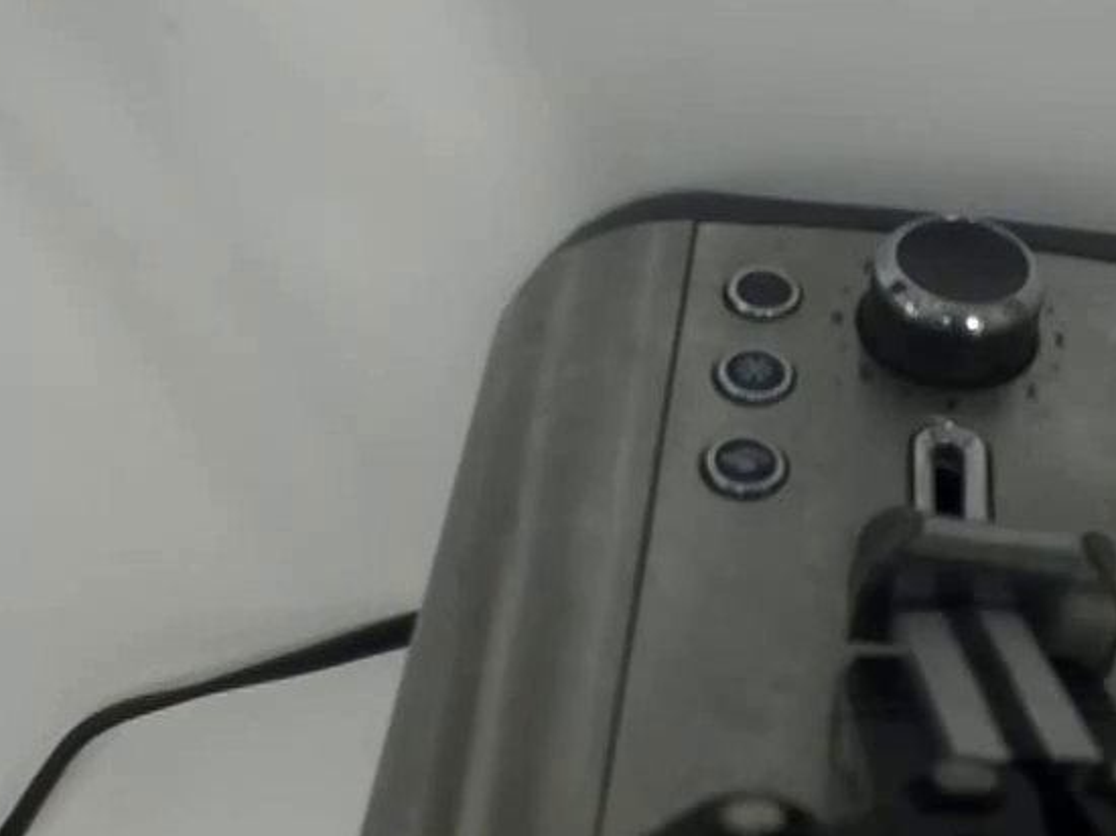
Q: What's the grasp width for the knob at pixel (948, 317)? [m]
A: 0.024 m
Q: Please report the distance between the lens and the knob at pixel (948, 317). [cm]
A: 20.3 cm
